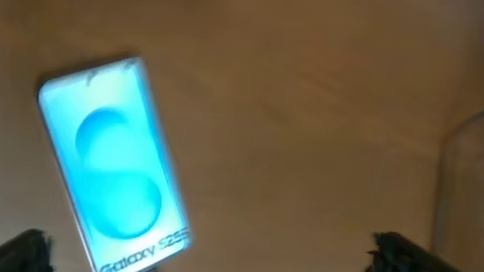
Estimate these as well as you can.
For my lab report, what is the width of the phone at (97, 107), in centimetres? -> Roughly 7.4 cm
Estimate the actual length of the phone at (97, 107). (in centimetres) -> Roughly 14.8 cm
